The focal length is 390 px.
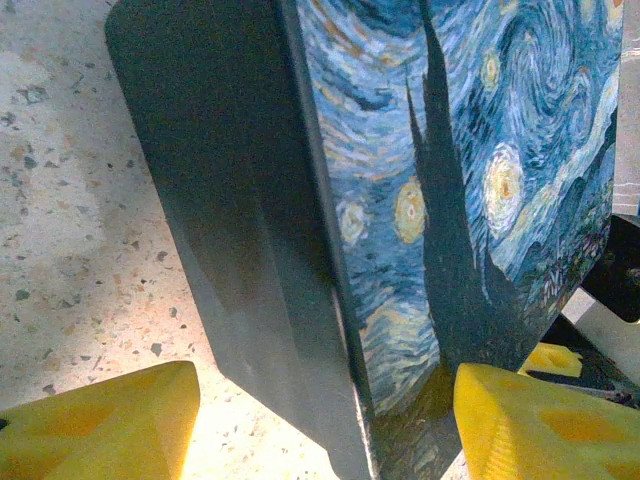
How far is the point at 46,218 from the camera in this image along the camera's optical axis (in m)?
0.096

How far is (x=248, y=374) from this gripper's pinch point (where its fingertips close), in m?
0.031

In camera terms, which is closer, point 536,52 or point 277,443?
point 536,52

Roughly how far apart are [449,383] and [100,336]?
9.4 centimetres

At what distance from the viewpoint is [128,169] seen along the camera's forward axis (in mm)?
108

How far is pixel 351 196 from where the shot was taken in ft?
0.198

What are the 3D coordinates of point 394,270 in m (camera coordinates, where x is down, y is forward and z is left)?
(0.006, 0.070, -0.013)

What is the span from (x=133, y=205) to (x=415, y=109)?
0.082 m

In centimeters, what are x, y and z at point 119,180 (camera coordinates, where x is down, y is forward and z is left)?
(-1.6, 10.7, 5.5)

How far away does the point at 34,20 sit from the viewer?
9.0cm

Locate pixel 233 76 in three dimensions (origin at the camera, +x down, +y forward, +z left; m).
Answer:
(-0.025, 0.060, 0.013)

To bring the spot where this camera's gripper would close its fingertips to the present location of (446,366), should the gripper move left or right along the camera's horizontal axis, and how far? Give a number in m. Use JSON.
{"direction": "right", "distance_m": 0.028}

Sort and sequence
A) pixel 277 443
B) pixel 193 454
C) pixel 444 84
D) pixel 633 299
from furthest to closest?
1. pixel 633 299
2. pixel 277 443
3. pixel 193 454
4. pixel 444 84

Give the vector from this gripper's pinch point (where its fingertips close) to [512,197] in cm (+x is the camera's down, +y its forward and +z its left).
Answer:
(-4.5, 0.6, -4.8)

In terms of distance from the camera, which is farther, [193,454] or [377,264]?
[193,454]

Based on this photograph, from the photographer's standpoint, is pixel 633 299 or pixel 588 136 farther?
pixel 633 299

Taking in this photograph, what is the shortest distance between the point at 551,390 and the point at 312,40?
0.075 metres

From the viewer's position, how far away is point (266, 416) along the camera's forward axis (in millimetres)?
151

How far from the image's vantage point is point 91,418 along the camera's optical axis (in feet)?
0.231

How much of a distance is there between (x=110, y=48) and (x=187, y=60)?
0.043m

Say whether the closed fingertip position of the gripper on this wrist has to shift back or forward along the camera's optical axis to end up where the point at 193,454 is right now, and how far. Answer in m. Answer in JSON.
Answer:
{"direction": "forward", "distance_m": 0.039}

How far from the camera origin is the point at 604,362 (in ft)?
0.577

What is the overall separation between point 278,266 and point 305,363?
2.2 cm

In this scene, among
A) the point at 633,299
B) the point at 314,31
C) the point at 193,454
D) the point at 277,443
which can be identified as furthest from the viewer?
the point at 633,299

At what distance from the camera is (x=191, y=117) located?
0.248 feet

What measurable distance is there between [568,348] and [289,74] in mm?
188

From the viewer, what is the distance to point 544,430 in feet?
0.202
